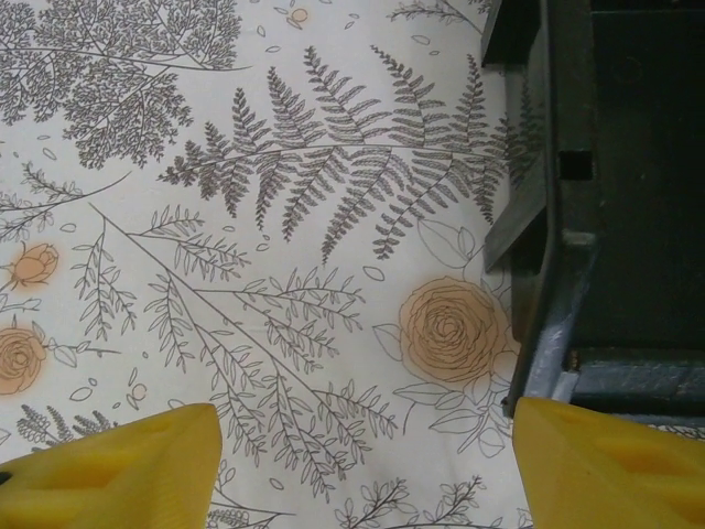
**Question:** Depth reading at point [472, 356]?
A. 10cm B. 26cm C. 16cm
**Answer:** C

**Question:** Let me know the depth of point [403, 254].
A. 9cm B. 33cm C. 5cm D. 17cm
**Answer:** D

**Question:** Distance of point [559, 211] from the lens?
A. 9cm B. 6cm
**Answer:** A

